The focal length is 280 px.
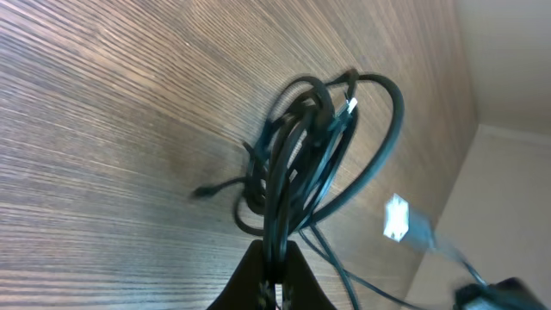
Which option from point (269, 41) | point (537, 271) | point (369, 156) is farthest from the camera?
point (537, 271)

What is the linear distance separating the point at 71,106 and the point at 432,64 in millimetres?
521

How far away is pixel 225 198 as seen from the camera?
9.89 inches

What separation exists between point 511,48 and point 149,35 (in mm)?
639

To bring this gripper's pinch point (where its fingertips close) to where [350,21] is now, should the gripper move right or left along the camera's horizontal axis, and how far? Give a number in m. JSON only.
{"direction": "right", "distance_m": 0.082}

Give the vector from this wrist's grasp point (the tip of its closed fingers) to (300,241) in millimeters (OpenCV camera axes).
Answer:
(33, 75, 260)

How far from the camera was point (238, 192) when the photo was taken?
0.854ft

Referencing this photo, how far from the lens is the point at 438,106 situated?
21.89 inches

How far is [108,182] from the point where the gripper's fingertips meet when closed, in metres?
0.140

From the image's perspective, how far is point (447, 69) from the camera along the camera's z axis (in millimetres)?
533

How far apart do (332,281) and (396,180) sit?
214mm

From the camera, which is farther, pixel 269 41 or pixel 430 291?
pixel 430 291

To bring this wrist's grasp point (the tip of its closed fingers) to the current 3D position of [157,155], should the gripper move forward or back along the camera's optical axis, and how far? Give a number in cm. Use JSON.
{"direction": "forward", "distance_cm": 10.4}

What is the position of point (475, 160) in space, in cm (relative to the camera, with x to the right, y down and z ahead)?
(59.5, 1.4, 82.4)

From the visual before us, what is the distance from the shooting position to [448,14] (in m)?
0.465

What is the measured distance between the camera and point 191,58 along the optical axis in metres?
0.195

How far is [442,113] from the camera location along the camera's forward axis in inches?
22.96

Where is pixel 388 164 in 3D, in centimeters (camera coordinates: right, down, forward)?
(19.0, 1.5, 47.1)

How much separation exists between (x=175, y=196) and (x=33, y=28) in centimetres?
13.1

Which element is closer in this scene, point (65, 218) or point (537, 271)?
point (65, 218)

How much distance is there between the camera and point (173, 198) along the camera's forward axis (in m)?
0.216

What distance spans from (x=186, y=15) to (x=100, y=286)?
0.198 meters

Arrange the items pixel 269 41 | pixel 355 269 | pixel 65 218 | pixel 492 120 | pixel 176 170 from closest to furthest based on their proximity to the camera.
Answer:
pixel 65 218 → pixel 176 170 → pixel 269 41 → pixel 355 269 → pixel 492 120

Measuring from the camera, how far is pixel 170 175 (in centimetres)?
21.0

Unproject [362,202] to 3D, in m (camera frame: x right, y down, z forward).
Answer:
(0.139, 0.075, 0.445)

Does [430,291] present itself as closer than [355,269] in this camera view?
No

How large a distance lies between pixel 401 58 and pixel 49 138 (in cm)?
41.5
